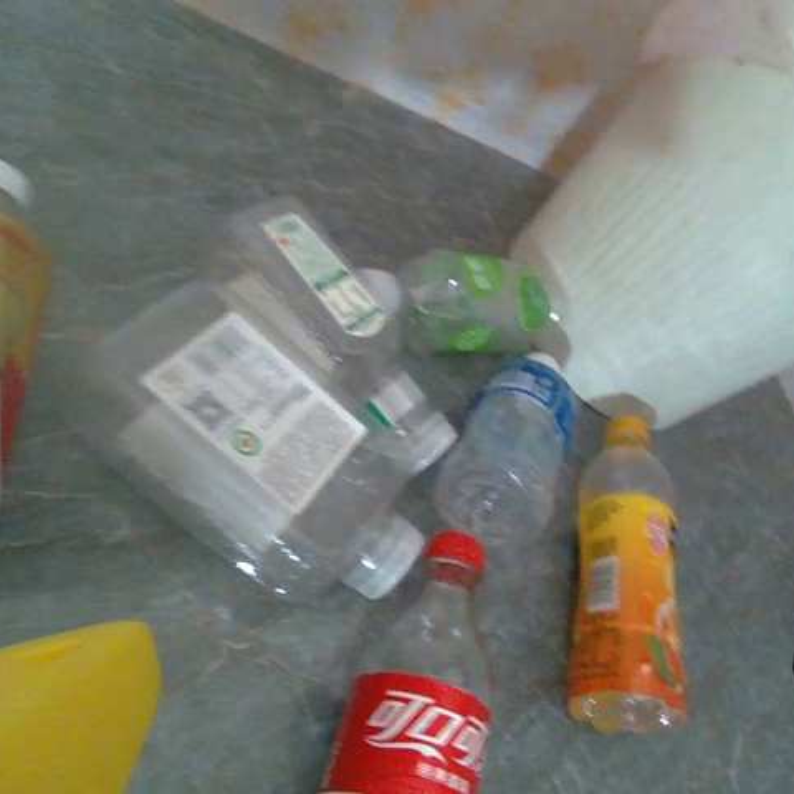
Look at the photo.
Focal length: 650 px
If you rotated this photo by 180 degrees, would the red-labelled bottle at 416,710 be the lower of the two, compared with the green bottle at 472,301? No.
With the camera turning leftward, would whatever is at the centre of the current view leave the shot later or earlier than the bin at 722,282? Later.
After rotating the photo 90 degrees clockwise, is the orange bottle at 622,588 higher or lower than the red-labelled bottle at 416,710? Lower.
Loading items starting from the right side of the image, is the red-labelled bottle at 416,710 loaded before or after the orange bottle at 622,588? After.
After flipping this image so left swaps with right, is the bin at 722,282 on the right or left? Left.
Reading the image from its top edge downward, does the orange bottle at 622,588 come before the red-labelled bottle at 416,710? Yes.
